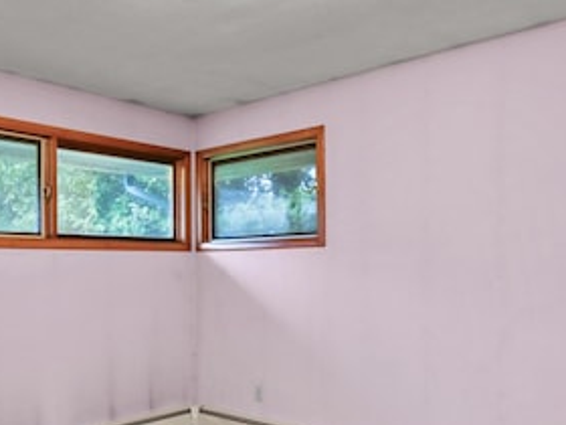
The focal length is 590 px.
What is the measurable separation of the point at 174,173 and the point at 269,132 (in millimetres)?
949

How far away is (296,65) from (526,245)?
5.61 feet

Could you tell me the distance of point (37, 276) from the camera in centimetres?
379

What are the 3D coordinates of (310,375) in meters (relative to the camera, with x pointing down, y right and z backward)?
(1.14, 0.18, -4.05)

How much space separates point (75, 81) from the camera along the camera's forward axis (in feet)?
13.1

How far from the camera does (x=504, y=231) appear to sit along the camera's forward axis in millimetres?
3289

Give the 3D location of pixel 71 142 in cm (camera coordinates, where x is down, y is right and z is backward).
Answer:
(-47, -148, -412)

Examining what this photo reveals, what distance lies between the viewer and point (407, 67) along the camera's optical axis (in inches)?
147

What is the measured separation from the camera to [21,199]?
383cm

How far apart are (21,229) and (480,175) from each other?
2.85 meters

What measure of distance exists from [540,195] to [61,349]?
121 inches

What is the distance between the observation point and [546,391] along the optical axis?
3073 mm

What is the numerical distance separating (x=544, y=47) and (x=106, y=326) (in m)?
3.22

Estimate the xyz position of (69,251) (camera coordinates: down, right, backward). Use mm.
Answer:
(278, -1471, -3989)

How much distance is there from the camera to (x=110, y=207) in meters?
4.38

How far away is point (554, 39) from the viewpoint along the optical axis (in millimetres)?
3208

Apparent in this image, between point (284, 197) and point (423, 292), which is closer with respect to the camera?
point (423, 292)

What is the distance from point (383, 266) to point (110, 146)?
2141mm

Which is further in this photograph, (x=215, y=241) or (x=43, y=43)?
(x=215, y=241)

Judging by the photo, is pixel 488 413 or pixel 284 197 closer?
pixel 488 413

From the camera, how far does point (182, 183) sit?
4.86 m
